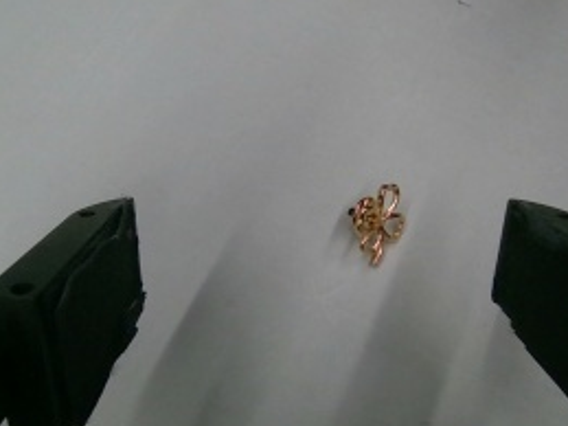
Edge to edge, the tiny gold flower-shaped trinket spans 14 millimetres.
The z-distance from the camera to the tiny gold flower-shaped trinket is 129 millimetres.
